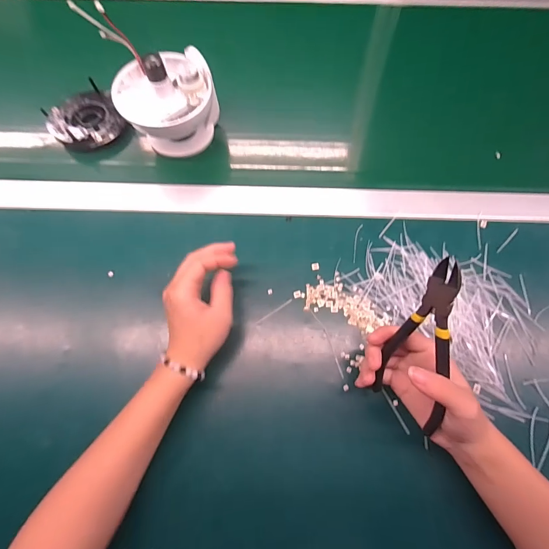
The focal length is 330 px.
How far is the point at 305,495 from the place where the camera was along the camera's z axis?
13.22 inches

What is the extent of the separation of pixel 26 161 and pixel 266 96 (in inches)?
29.55

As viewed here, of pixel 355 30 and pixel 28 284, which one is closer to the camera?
pixel 28 284

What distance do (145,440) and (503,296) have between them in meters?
0.396

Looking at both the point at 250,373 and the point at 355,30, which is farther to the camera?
the point at 355,30

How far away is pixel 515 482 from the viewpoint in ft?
0.855

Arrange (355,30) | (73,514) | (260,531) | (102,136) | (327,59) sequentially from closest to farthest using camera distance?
(73,514)
(260,531)
(102,136)
(355,30)
(327,59)

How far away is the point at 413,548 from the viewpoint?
30.7cm

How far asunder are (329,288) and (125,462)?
0.816ft

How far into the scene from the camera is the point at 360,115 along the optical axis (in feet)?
2.860

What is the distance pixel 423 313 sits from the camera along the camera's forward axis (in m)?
0.248

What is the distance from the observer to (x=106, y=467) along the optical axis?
28.7 cm

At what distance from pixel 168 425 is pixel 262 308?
14.3cm

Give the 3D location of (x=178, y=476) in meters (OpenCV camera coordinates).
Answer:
(-0.087, 0.183, 0.328)

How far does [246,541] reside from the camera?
0.326 meters

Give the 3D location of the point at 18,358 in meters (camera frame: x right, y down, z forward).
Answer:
(-0.271, 0.087, 0.382)

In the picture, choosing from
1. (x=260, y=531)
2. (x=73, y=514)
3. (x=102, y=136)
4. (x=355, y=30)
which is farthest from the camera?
(x=355, y=30)

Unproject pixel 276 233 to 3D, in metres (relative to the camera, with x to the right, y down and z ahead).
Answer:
(0.004, -0.053, 0.418)

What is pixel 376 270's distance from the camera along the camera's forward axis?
0.390 metres

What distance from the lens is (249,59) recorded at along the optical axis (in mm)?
958

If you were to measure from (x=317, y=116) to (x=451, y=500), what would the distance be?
100.7 centimetres

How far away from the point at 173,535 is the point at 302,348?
195mm

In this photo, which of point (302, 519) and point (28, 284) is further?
point (28, 284)
